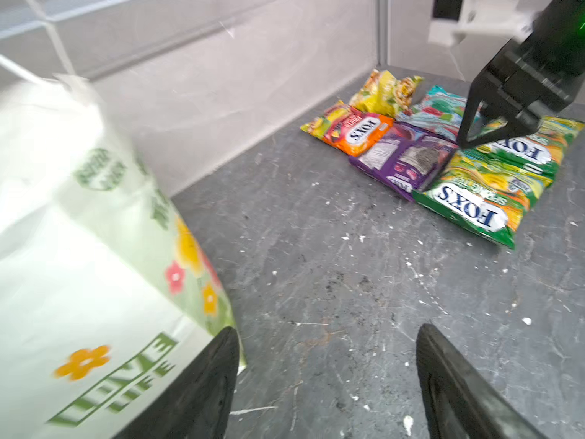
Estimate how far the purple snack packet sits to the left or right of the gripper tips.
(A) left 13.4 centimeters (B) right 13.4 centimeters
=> B
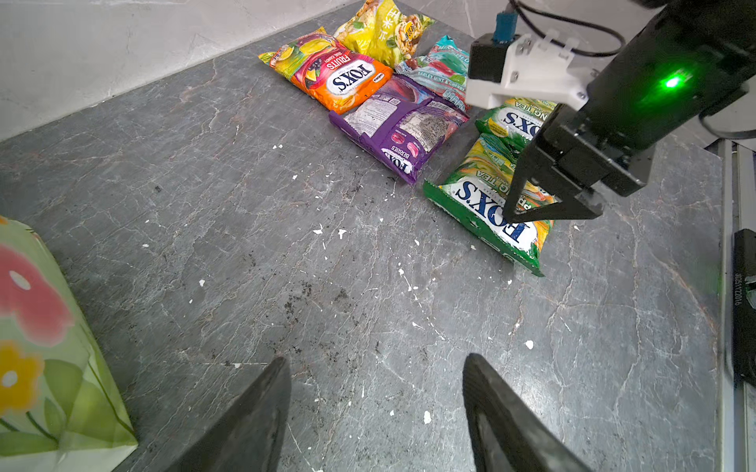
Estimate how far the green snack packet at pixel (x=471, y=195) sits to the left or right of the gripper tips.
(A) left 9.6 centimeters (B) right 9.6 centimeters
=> B
